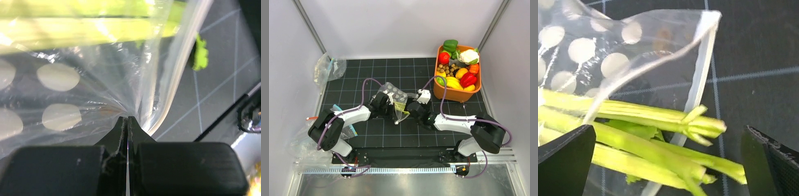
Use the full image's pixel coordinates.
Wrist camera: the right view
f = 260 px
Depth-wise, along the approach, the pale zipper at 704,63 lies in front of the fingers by 10.0 cm.
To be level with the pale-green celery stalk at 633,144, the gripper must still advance 2.5 cm.
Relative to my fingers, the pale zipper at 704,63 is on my right.
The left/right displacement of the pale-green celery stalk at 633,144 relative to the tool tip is 2.7 cm left.
